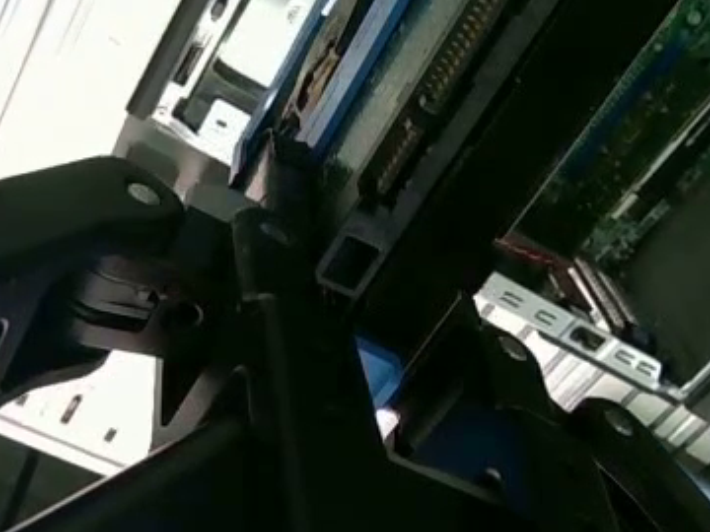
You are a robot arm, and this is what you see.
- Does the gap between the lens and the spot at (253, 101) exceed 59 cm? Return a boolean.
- False
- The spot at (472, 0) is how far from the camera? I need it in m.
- Somewhere near 0.107 m.
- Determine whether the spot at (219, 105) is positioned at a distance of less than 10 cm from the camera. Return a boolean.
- False
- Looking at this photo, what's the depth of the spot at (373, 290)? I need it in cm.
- About 12.0 cm from the camera.
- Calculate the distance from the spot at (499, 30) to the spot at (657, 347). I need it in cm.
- Close to 39.7 cm.
